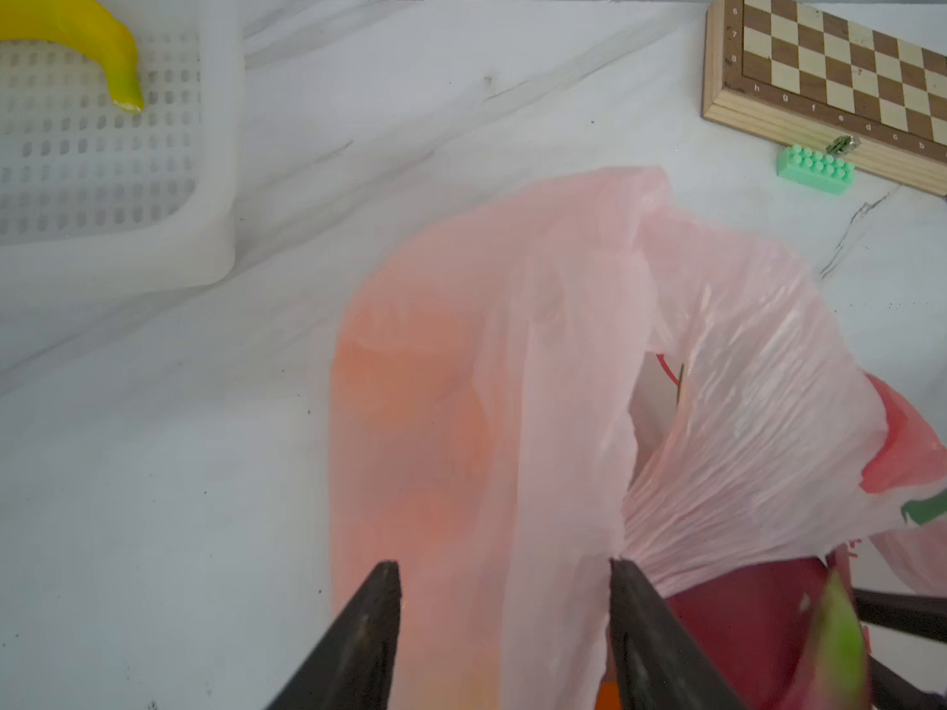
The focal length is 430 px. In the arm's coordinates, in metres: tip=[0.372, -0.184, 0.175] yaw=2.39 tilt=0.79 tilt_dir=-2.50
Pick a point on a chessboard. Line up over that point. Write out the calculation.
Chessboard: at (810, 79)
Where the gripper would land: (458, 528)
Gap right in the image ≈ 0.280 m
Gap up in the image ≈ 0.320 m
Image right, in the arm's axes = (cos(yaw), sin(yaw)) = (cos(2.39), sin(2.39)) = (-0.731, 0.683)
Image up, in the arm's axes = (-sin(yaw), cos(yaw)) = (-0.683, -0.731)
Move = gap right × image right + gap up × image up = 0.280 × (-0.731, 0.683) + 0.320 × (-0.683, -0.731) = (-0.423, -0.043) m
Goal = tip + move = (0.372, -0.184) + (-0.423, -0.043) = (-0.051, -0.227) m
Length of the move = √((-0.423)² + (-0.043)²) = 0.425 m
Lined up already (within 0.02 m)? 0.425 ≥ 0.02, so no
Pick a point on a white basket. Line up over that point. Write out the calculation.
White basket: at (61, 199)
Where the gripper would land: (458, 528)
Gap right in the image ≈ -0.236 m
Gap up in the image ≈ 0.172 m
Image right, in the arm's axes = (cos(yaw), sin(yaw)) = (cos(2.39), sin(2.39)) = (-0.731, 0.683)
Image up, in the arm's axes = (-sin(yaw), cos(yaw)) = (-0.683, -0.731)
Move = gap right × image right + gap up × image up = -0.236 × (-0.731, 0.683) + 0.172 × (-0.683, -0.731) = (0.055, -0.287) m
Goal = tip + move = (0.372, -0.184) + (0.055, -0.287) = (0.427, -0.471) m
Length of the move = √(0.055² + (-0.287)²) = 0.292 m
Lined up already (within 0.02 m)? 0.292 ≥ 0.02, so no
